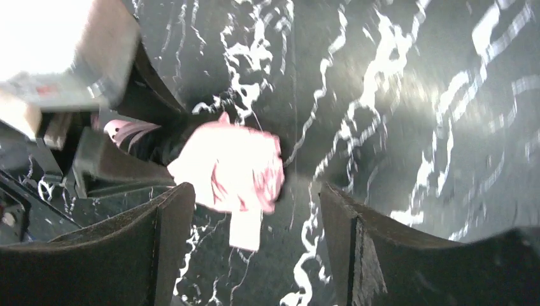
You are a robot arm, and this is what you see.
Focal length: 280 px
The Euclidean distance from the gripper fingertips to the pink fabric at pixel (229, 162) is 5.6 centimetres.
